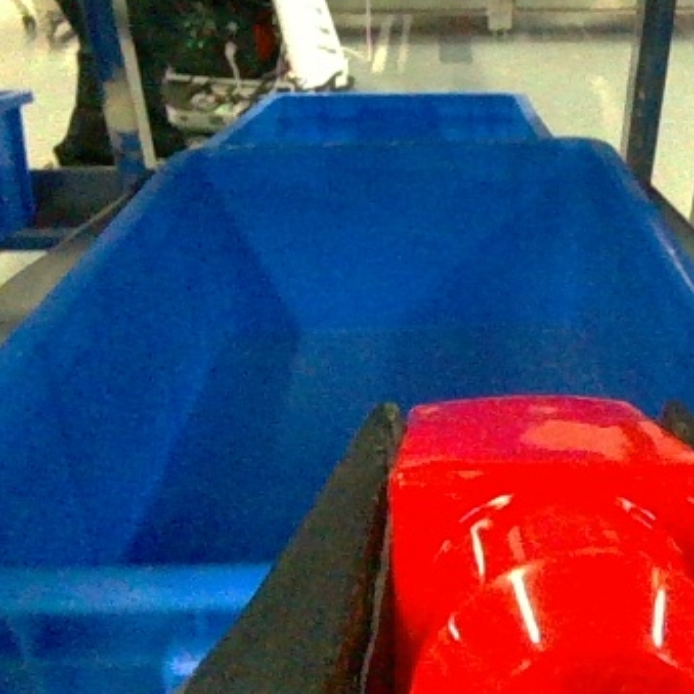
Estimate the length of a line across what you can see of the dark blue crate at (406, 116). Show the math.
Actual size ≈ 34.5 cm
Opposite edges: (240, 120), (534, 114)
Apparent size = √((534 - 240)² + (120 - 114)²) = 294 px
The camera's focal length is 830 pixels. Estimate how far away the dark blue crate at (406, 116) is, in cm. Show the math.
Depth = focal length · actual size / apparent size = 830 · 34.5 / 294 = 97.4 cm
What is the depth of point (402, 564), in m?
0.07
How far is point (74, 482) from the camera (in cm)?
38.9
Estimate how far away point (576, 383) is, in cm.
62.0
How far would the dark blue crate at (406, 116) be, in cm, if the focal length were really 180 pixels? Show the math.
Depth = focal length · actual size / apparent size = 180 · 34.5 / 294 = 21.1 cm
